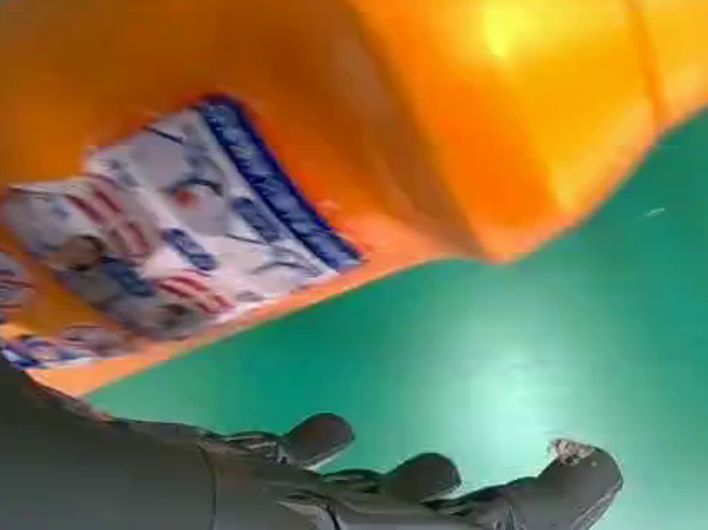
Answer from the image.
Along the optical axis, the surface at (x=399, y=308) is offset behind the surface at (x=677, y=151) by 56 millimeters.
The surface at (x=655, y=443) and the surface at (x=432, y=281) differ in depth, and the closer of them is the surface at (x=432, y=281).
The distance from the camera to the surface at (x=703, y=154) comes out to 195 millimeters.
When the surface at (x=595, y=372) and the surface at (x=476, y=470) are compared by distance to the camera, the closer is the surface at (x=595, y=372).
